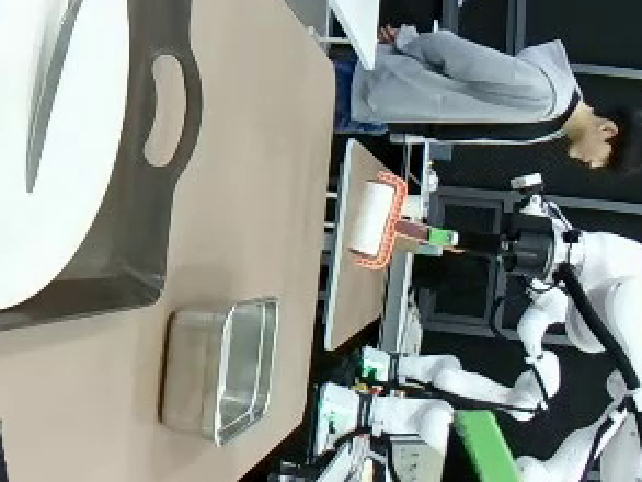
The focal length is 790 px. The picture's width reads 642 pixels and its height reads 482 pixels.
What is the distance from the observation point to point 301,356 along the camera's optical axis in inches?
48.41

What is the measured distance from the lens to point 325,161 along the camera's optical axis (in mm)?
1269

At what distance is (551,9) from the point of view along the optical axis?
440.2 centimetres

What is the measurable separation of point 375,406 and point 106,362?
1.927 m

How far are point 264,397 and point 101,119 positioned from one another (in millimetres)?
428

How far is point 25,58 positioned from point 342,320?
2.073 m

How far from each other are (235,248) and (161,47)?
1.019 ft

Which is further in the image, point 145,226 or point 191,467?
point 191,467

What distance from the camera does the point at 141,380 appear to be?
0.623 metres

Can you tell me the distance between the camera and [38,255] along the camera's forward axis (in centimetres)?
40.9

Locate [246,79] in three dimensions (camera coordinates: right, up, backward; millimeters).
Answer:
(-76, 167, -813)

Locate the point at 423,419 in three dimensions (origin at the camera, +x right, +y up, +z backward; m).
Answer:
(0.322, -0.544, -2.391)

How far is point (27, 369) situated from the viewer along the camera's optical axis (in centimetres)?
45.0

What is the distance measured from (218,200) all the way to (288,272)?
1.104 ft

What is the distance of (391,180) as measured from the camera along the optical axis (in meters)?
1.129

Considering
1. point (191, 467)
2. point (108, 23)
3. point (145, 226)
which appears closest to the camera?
point (108, 23)

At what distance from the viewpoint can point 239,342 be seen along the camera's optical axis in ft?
2.643

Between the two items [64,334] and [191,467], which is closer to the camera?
[64,334]

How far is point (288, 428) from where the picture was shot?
1.182 meters

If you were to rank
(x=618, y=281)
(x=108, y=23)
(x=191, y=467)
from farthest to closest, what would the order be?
(x=618, y=281) > (x=191, y=467) > (x=108, y=23)

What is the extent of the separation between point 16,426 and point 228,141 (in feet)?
1.338

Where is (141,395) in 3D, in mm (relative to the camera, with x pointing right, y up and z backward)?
(-143, -126, -625)
